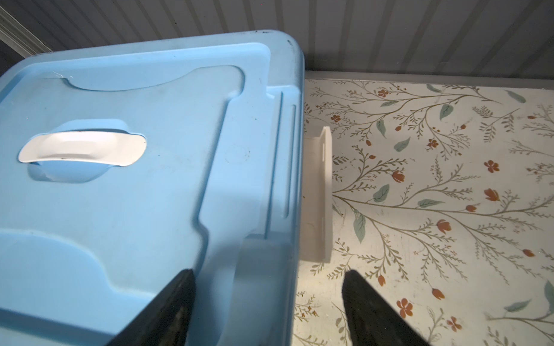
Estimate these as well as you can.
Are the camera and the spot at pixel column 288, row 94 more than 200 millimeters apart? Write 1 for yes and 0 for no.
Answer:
0
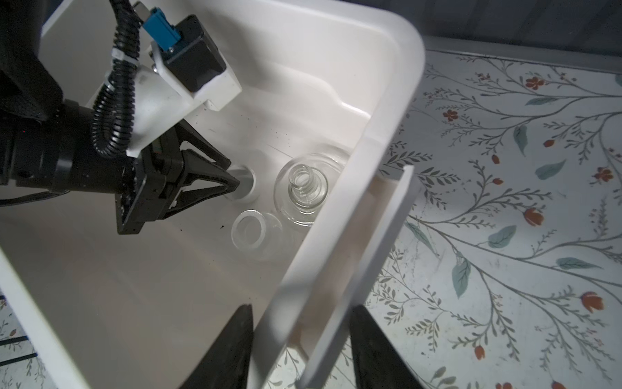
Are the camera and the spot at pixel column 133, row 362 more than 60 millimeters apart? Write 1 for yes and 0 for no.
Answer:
1
